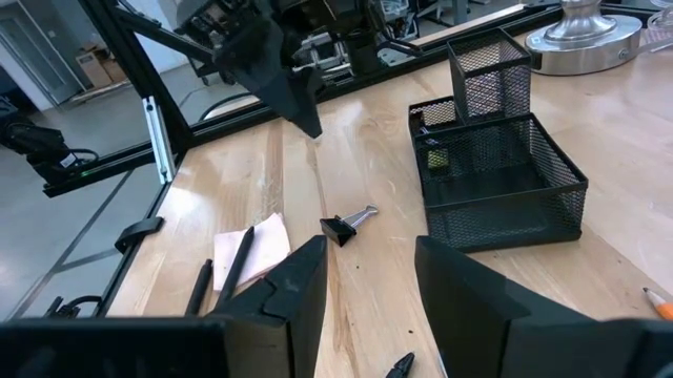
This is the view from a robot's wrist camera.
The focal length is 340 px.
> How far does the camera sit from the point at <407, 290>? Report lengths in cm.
24.9 cm
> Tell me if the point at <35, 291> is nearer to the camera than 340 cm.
Yes
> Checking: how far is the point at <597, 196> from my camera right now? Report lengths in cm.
26.5 cm
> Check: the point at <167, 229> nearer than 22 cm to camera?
No
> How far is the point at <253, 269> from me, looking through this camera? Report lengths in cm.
31.3 cm
